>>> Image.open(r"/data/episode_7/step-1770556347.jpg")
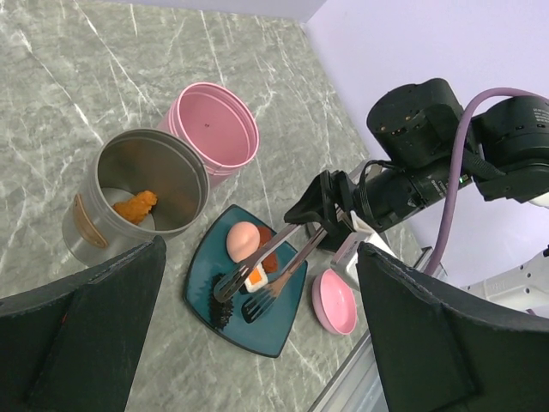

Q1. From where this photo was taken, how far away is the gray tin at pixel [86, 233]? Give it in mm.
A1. 318 millimeters

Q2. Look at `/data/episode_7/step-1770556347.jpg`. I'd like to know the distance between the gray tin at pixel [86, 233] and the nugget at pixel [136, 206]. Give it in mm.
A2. 78 millimeters

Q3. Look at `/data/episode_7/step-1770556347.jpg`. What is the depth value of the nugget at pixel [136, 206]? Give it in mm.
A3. 389 millimeters

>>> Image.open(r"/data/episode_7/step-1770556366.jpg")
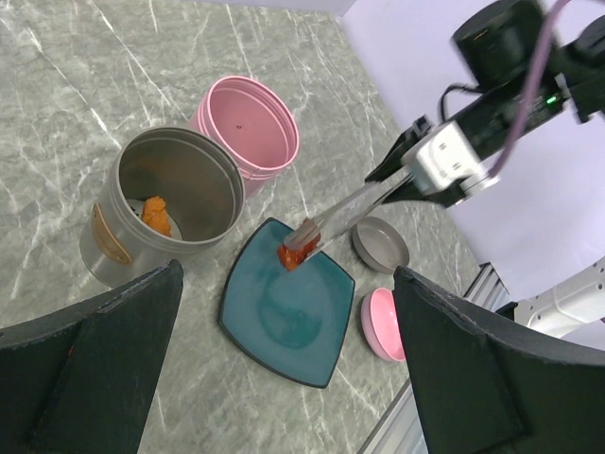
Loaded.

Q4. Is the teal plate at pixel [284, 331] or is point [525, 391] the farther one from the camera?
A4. the teal plate at pixel [284, 331]

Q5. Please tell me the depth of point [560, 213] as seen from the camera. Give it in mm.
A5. 773 millimeters

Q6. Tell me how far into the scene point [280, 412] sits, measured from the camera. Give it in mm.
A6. 436 millimeters

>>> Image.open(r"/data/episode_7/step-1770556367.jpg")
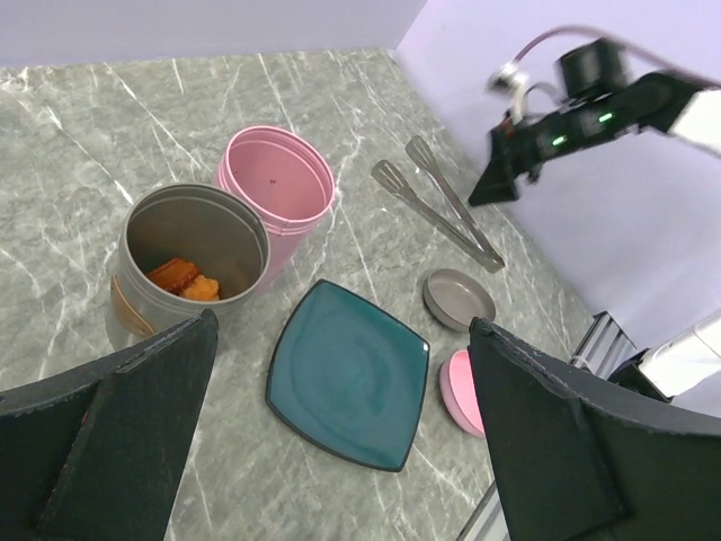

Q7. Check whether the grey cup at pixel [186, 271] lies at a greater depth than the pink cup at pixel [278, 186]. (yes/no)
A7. no

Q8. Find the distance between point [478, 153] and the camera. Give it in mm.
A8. 933 millimeters

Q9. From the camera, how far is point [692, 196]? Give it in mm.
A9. 721 millimeters

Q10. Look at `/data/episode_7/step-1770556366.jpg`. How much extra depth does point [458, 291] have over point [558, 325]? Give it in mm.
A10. 237 millimeters

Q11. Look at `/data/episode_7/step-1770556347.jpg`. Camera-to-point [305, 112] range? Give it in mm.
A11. 763 millimeters

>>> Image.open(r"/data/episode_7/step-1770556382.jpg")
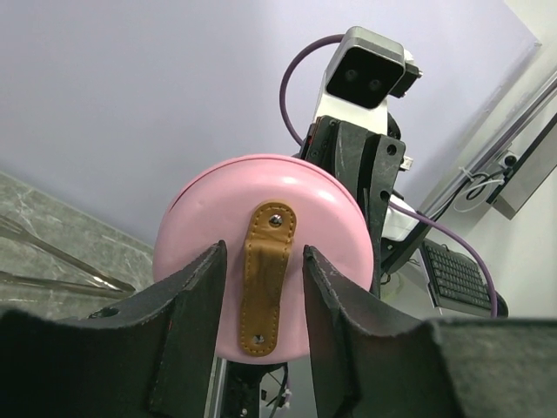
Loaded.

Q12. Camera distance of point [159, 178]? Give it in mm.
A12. 787 millimeters

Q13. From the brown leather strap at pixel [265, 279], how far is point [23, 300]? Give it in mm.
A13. 548 millimeters

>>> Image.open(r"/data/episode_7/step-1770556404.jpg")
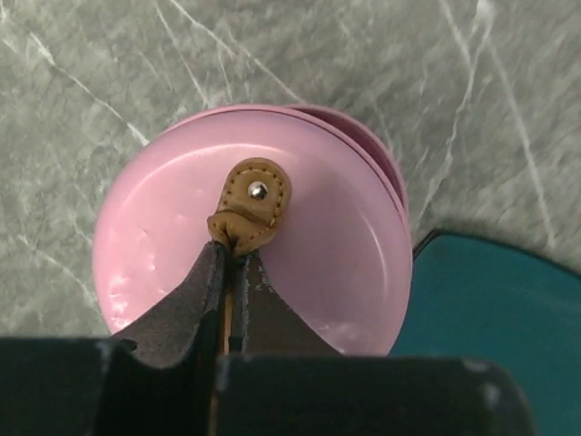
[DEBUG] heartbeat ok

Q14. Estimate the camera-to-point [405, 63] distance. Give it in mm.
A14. 382 millimeters

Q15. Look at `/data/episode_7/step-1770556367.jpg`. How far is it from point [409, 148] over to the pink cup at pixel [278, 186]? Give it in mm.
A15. 387 millimeters

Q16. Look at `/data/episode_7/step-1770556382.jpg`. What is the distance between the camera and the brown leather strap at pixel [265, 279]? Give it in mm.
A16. 149 millimeters

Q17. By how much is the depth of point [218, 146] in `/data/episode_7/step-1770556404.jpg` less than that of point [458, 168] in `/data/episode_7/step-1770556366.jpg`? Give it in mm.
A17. 148 millimeters

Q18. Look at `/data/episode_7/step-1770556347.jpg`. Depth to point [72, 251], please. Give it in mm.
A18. 369 millimeters

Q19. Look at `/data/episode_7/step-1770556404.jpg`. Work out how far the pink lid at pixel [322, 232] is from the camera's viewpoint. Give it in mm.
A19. 151 millimeters

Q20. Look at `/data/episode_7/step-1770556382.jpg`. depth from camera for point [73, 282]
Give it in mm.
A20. 598 millimeters

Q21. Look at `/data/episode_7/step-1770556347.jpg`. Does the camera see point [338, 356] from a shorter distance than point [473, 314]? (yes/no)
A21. no

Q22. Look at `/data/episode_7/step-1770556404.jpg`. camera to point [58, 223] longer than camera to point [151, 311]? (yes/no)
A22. yes

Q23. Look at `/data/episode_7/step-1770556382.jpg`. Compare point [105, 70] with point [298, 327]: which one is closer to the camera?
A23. point [298, 327]

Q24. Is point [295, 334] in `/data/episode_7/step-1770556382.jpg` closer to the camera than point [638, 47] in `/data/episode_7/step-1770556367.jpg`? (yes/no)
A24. yes

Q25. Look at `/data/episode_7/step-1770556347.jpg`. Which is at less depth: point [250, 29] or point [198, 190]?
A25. point [198, 190]

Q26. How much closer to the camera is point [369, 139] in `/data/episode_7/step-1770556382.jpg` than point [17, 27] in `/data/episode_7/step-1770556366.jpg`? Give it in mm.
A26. 179 millimeters

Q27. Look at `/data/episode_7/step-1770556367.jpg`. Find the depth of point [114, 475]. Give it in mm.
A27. 90 millimeters

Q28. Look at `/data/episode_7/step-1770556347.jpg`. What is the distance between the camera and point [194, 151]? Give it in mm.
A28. 336 millimeters

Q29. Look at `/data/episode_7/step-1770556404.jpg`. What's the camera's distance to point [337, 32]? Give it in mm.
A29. 380 millimeters

